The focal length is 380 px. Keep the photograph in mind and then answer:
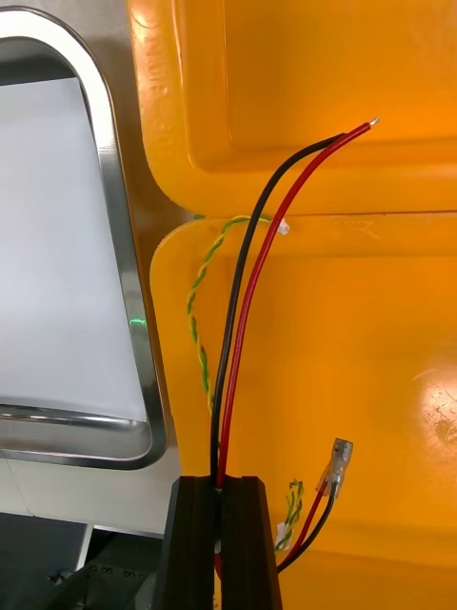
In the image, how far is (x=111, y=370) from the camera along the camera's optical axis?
25.6 cm

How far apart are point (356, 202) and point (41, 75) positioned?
0.159 meters

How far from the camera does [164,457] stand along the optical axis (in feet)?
0.954

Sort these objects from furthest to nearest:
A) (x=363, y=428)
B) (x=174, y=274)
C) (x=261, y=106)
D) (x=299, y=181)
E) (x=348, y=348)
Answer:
(x=363, y=428) > (x=348, y=348) > (x=261, y=106) > (x=174, y=274) > (x=299, y=181)

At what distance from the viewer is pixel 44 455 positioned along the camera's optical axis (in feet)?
0.861

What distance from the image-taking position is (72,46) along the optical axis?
0.150m

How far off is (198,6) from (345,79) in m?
0.071

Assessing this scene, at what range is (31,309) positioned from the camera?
9.71 inches

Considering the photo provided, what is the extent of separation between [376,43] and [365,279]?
108 mm

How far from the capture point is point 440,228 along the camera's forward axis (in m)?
0.125

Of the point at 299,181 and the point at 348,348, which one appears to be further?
the point at 348,348

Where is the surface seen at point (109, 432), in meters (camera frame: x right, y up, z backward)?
(-0.079, -0.091, -0.268)

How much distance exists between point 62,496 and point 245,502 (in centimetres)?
30.8

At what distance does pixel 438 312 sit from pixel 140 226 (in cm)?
17.1

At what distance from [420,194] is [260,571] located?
0.380ft

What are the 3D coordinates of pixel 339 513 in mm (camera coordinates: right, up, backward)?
(89, -156, -279)

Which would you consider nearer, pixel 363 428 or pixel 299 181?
pixel 299 181

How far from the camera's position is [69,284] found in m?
0.233

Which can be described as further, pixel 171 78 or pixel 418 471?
pixel 418 471

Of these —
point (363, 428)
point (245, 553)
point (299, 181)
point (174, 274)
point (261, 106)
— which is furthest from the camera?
point (363, 428)

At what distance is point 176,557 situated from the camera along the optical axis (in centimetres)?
7.9

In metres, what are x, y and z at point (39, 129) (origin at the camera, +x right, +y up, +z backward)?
(-0.095, 0.092, -0.195)

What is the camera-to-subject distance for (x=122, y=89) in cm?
18.4
